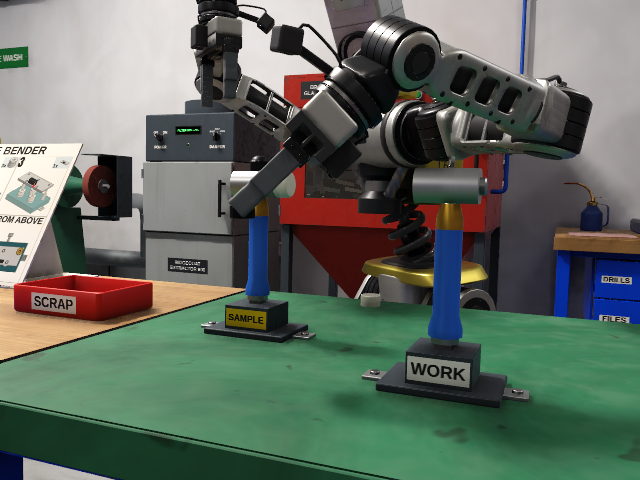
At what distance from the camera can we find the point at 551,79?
73.2cm

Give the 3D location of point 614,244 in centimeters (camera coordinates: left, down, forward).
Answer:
(-90.4, 1.4, 186.1)

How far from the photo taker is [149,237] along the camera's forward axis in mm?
2642

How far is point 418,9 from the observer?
273.5 centimetres

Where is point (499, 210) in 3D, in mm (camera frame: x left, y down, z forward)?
(-734, -121, 2480)

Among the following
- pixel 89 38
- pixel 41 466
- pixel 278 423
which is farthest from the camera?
pixel 89 38

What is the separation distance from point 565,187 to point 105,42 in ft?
8.338

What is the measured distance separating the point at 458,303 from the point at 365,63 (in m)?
0.242

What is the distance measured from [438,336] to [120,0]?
3337 millimetres

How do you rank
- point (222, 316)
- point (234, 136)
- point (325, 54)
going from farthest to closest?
point (325, 54), point (234, 136), point (222, 316)

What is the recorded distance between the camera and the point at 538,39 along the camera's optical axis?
2.558 m

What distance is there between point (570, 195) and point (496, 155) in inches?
19.84

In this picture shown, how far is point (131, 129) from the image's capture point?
3359 mm

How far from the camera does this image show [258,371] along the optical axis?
23.92 inches

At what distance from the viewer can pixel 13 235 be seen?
43.91 inches

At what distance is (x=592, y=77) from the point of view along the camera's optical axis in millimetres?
2491

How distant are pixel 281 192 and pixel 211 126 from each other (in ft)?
6.050

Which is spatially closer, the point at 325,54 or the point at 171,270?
the point at 171,270

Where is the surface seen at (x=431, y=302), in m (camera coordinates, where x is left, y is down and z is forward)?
(-0.228, 0.128, 1.240)

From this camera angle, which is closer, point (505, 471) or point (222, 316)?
point (505, 471)

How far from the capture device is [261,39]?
3.032 metres

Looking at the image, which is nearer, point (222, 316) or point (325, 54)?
point (222, 316)

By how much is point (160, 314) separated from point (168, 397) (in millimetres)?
365
